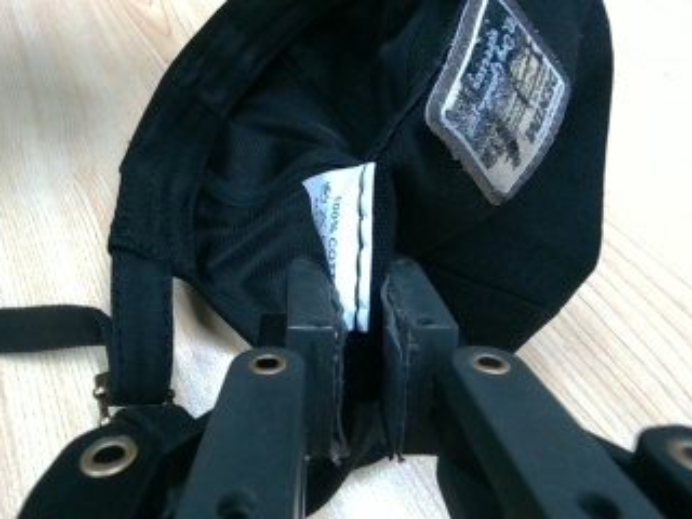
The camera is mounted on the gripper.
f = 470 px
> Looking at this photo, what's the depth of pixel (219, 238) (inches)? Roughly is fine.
around 7 in
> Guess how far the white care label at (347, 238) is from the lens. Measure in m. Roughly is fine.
around 0.10 m
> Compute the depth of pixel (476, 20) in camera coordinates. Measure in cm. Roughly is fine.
around 9 cm
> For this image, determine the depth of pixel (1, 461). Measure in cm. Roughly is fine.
around 13 cm
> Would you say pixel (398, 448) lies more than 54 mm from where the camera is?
yep
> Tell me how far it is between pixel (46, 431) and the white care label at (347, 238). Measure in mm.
around 111 mm
